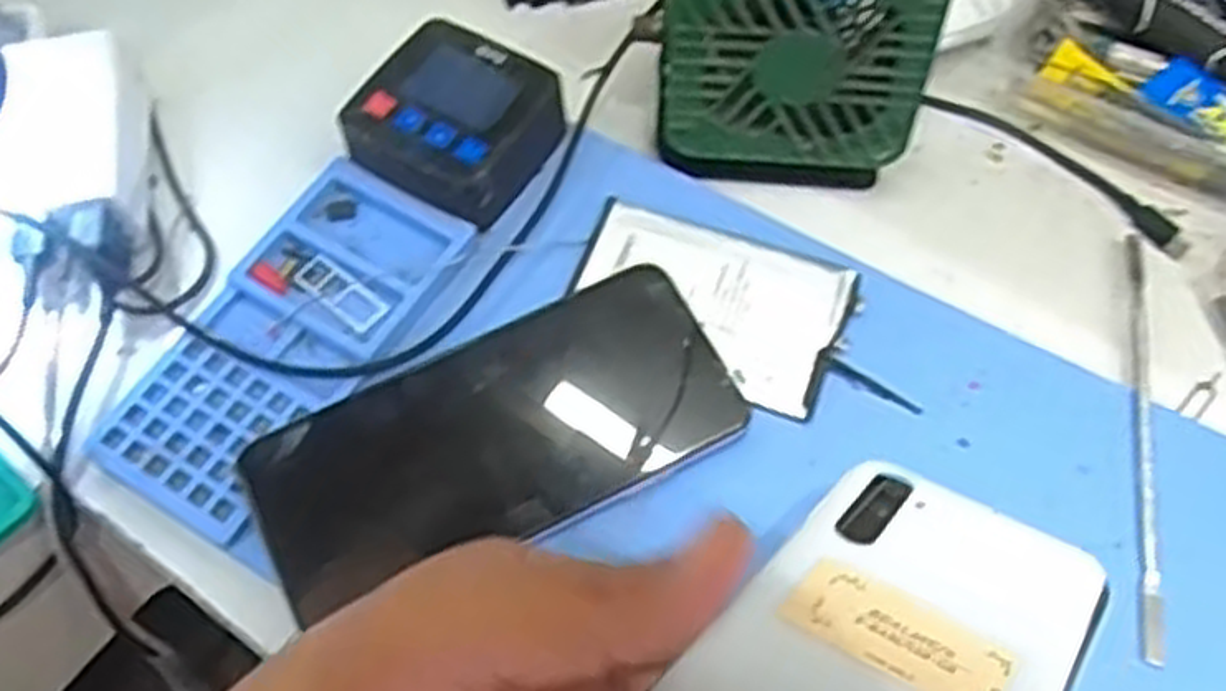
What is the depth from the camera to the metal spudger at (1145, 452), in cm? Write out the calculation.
Edges: (1140, 237), (1154, 667)
Actual size across the line of sight: about 15.4 cm
Size in pixels = sqrt((1154 - 1140)^2 + (667 - 237)^2) = 430 px
Focal length: about 1110 px
Distance from the camera = focal length * actual size / size in pixels = 1110 * 15.4 / 430 = 39.8 cm
